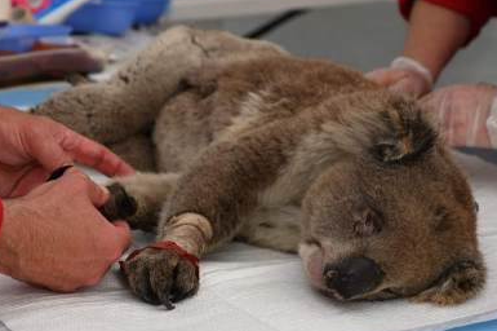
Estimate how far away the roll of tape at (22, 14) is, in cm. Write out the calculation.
Edges: (10, 14), (33, 14)
Actual span ≈ 7.4 cm
Apparent span = 33 − 10 = 23 px
Focal length ≈ 860 px
Depth = focal length × actual span ÷ apparent span = 860 × 7.4 ÷ 23 = 276.7 cm
